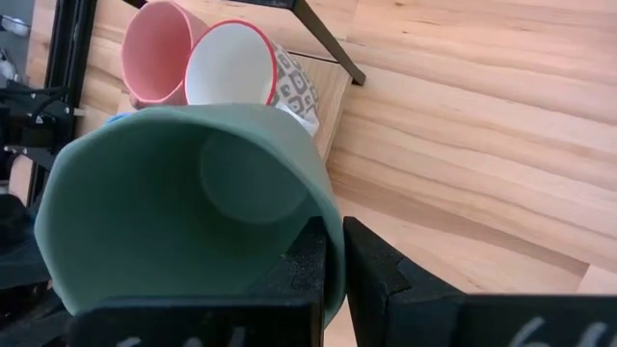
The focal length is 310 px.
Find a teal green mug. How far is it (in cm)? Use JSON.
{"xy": [187, 189], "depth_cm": 15.3}
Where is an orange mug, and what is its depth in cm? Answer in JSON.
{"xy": [166, 29], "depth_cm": 29.1}
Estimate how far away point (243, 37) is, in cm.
23.2
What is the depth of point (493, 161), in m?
0.292
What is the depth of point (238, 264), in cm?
15.0
